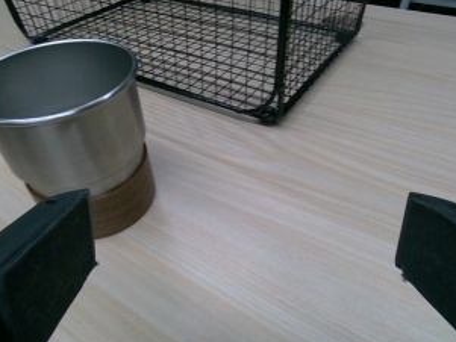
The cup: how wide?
0.069m
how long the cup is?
0.109m
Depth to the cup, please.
0.130m
